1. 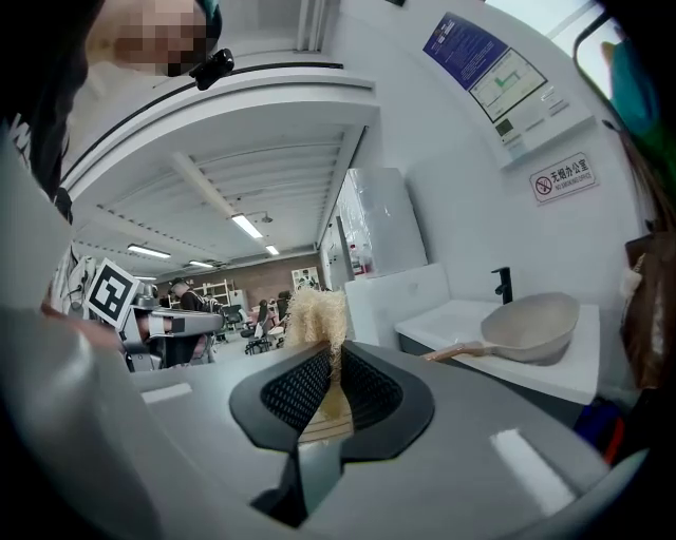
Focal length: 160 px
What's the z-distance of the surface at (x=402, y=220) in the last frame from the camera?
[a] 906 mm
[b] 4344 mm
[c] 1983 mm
a
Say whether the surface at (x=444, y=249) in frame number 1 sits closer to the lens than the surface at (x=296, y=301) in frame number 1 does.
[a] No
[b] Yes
a
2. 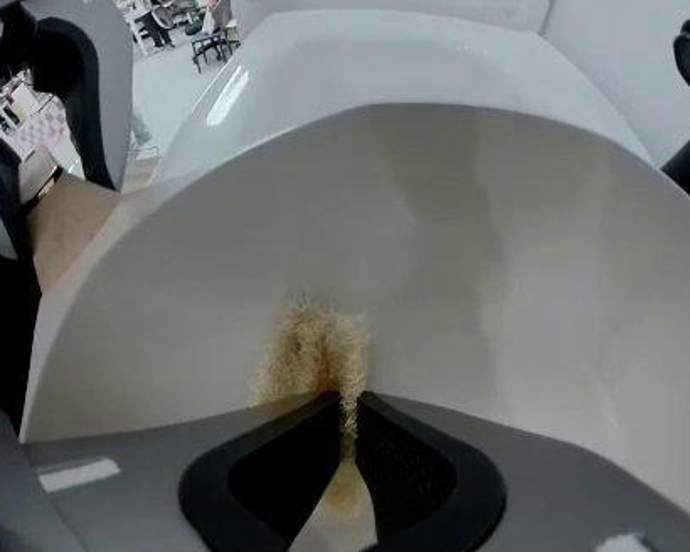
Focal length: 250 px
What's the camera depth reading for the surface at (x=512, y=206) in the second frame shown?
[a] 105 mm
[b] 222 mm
a
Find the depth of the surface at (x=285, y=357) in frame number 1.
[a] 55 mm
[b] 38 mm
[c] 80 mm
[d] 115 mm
c
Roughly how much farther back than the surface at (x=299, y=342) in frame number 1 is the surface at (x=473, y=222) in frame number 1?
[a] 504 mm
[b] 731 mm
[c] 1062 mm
a
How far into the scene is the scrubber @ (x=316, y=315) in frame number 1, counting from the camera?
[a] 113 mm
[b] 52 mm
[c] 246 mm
a
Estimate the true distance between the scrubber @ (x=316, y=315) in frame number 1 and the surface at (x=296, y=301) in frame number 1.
22 mm.
